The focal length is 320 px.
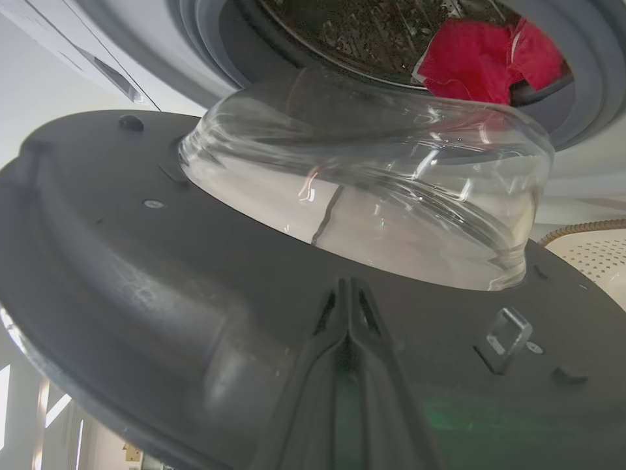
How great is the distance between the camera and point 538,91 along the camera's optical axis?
274 millimetres

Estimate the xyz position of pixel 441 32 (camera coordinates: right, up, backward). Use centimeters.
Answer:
(15.1, 23.9, -36.3)

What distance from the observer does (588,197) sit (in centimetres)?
32.1

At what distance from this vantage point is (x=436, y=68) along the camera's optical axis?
1.207 ft

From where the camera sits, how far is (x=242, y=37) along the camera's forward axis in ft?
0.925

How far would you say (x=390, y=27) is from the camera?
39.8 centimetres

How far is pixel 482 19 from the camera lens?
322 millimetres

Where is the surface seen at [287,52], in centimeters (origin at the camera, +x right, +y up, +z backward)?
(-2.8, 19.9, -34.8)

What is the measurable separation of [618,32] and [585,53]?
1.5 cm

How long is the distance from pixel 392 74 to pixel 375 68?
23 mm

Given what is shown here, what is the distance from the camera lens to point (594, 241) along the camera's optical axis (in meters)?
0.399

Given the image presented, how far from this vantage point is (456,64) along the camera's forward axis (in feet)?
1.130

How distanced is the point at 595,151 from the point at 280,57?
305 mm

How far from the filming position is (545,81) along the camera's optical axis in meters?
0.251

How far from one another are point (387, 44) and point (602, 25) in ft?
1.114

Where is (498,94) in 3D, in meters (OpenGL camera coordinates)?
(0.184, 0.139, -0.302)
